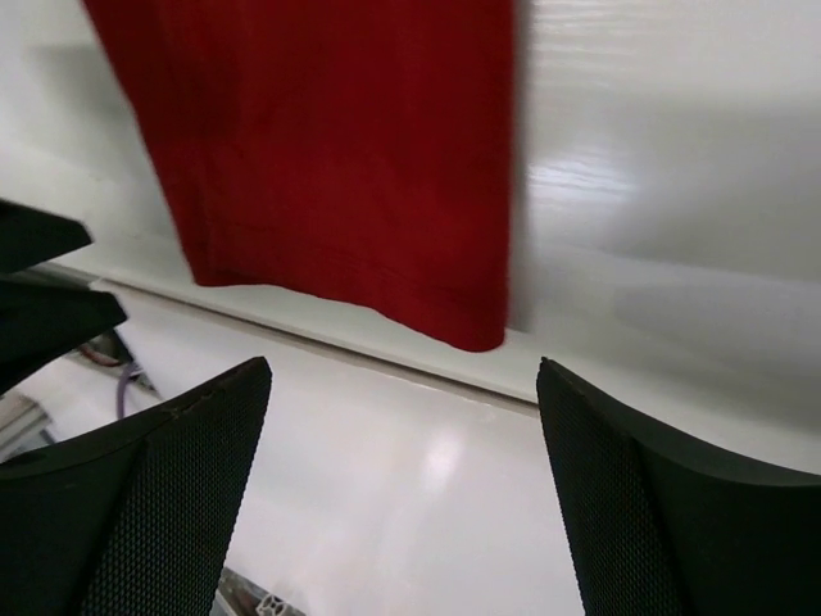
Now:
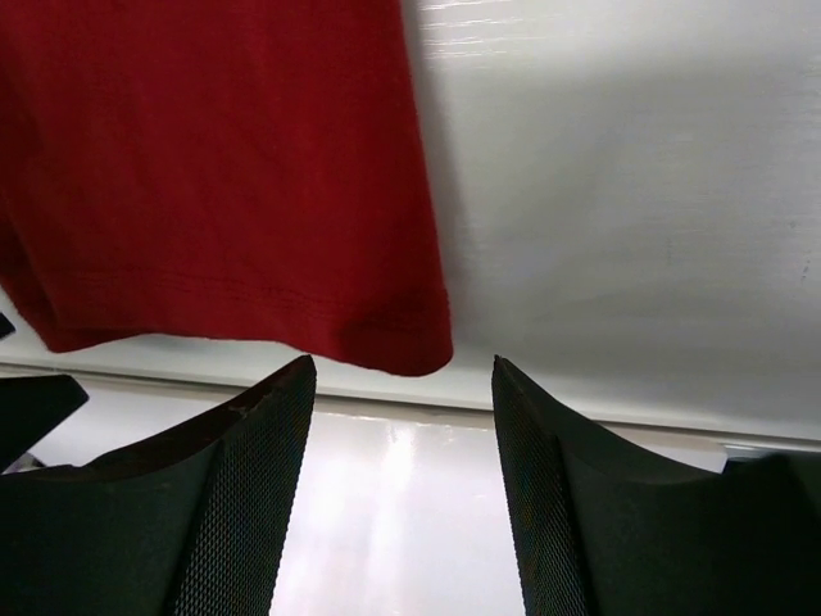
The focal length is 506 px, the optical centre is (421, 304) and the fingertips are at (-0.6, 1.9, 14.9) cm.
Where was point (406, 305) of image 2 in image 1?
[475, 293]
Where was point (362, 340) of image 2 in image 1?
[435, 316]
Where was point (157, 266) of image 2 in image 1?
[294, 233]
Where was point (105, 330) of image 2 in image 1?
[242, 276]
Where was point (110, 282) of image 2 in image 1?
[257, 239]
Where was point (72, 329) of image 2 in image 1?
[218, 270]
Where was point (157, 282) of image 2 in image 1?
[291, 245]
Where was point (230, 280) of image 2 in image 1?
[347, 253]
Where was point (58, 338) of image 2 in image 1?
[205, 275]
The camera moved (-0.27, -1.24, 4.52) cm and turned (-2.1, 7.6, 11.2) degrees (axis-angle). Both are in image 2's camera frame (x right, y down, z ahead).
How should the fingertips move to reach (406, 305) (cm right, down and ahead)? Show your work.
Match in image 1: (475, 293)
Lens distortion: small
Corrected for the turn = (475, 293) rotated by (2.1, -7.6, -11.2) degrees = (403, 271)
Shift in y = 271 - 305 = -34 px
Pixels from centre = 271 - 304 = -33 px
Depth = (focal length * move down - pixels from centre * move ahead) / shift = (506 * (-1.24) - (-33) * 4.52) / (-34) = (-627.44 - (-149.16)) / (-34) = -478.28 / (-34) = 14.1 cm
Right of the camera = (x - centre x) * depth / focal length = (406 - 421) * 14.1 / 506 = -0.4 cm
Down from the camera = (y - centre y) * depth / focal length = (305 - 304) * 14.1 / 506 = 0.0 cm
From the fingertips = (right, down, depth) - fingertips = (-0.4, 0.0, 14.1) - (-0.6, 1.9, 14.9) = (0.2, -1.9, -0.8) cm
If I closed now, would that point be between the fingertips? no
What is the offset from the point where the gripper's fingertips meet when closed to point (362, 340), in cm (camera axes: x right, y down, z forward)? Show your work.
Match in image 1: (435, 316)
Lens distortion: small
Corrected for the turn = (435, 316) rotated by (2.1, -7.6, -11.2) degrees = (368, 301)
Shift in y = 301 - 340 = -39 px
Pixels from centre = 301 - 304 = -3 px
Depth = (focal length * move down - pixels from centre * move ahead) / shift = (506 * (-1.24) - (-3) * 4.52) / (-39) = (-627.44 - (-13.56)) / (-39) = -613.88 / (-39) = 15.7 cm
Right of the camera = (x - centre x) * depth / focal length = (362 - 421) * 15.7 / 506 = -1.8 cm
Down from the camera = (y - centre y) * depth / focal length = (340 - 304) * 15.7 / 506 = 1.1 cm
From the fingertips = (right, down, depth) - fingertips = (-1.8, 1.1, 15.7) - (-0.6, 1.9, 14.9) = (-1.2, -0.8, 0.8) cm
If I closed now, would that point be between the fingertips? maybe
